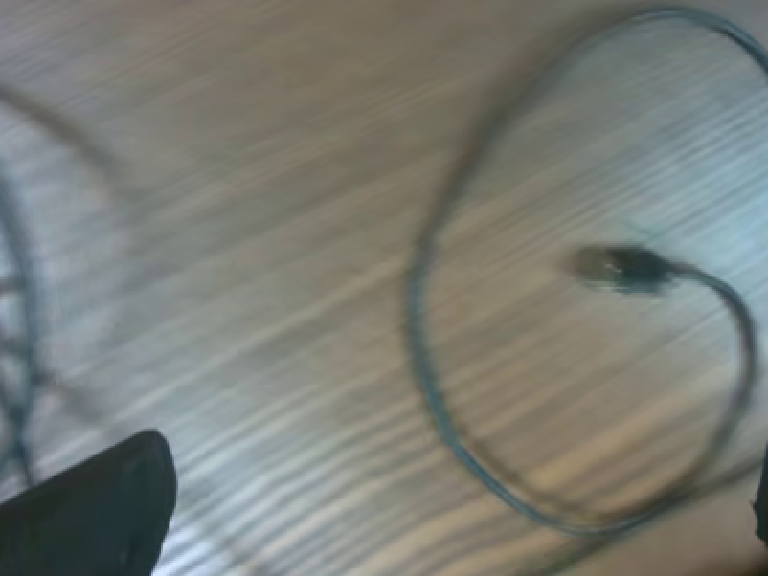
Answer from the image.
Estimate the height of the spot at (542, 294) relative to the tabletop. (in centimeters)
0 cm
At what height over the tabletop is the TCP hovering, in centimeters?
12 cm
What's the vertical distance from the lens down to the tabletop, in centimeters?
20 cm
